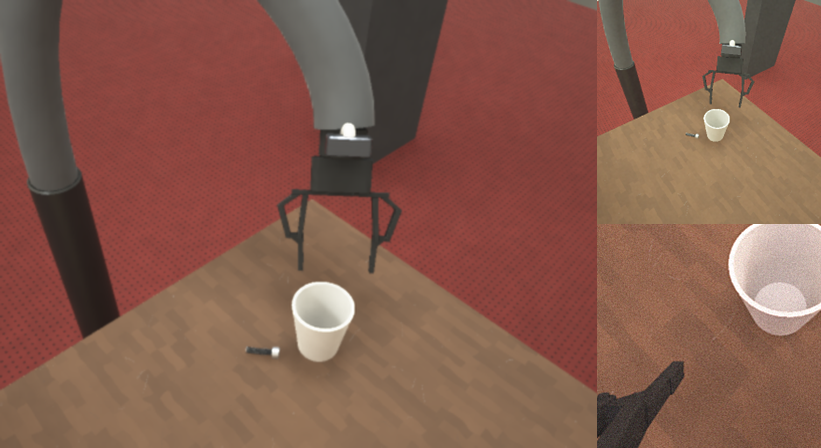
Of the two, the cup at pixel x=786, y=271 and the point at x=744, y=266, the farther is the cup at pixel x=786, y=271.
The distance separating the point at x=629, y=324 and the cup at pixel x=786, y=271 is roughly 155 mm.
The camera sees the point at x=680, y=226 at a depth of 302 mm.
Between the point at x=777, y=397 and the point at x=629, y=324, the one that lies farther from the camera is the point at x=629, y=324.
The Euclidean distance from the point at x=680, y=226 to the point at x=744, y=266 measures 129 mm.
